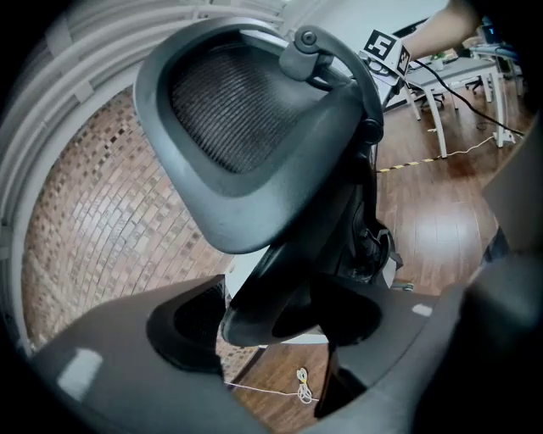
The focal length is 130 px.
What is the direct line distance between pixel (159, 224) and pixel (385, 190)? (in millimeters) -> 1962
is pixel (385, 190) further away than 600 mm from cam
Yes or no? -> yes
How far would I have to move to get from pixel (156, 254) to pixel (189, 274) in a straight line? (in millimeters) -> 241
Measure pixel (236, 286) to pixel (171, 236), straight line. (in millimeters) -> 494
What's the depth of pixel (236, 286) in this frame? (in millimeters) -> 649
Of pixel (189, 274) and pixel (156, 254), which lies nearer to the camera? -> pixel (156, 254)
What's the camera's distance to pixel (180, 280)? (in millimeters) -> 662
